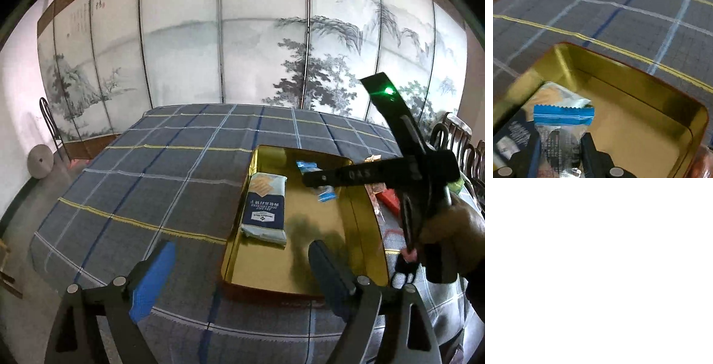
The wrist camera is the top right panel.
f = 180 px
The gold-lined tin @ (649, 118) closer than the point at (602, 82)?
Yes.
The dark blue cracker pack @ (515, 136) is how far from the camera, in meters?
Roughly 0.170 meters.
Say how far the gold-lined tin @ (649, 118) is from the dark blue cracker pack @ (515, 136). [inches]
About 5.6 inches, straight-line.
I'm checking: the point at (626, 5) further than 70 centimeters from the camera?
No.
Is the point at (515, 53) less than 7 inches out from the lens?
No.
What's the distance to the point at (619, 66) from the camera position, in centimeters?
About 17.6 centimeters from the camera.
